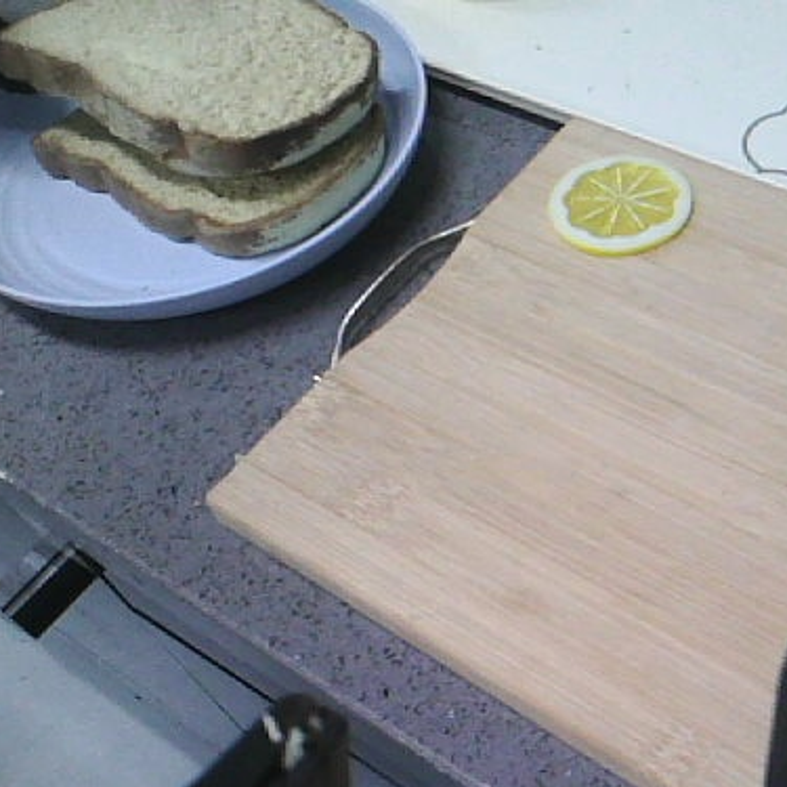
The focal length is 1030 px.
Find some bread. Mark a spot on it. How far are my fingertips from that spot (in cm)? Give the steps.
Where the fingertips would meet: at (557, 763), depth ≈ 11.7 cm
Bread: at (217, 84), depth ≈ 43.1 cm
Forward = object depth − fingertip depth = 43.1 − 11.7 = 31.4 cm
Right of the fingertips ≈ -13.3 cm
Down from the fingertips ≈ -19.5 cm
Straight-line distance = √(forward² + right² + down²) = √(31.4² + (-13.3)² + (-19.5)²) = 39.3 cm
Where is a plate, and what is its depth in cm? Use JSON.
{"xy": [55, 246], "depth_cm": 46.3}
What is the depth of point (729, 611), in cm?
32.1
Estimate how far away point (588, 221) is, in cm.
42.0
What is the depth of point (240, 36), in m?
0.449
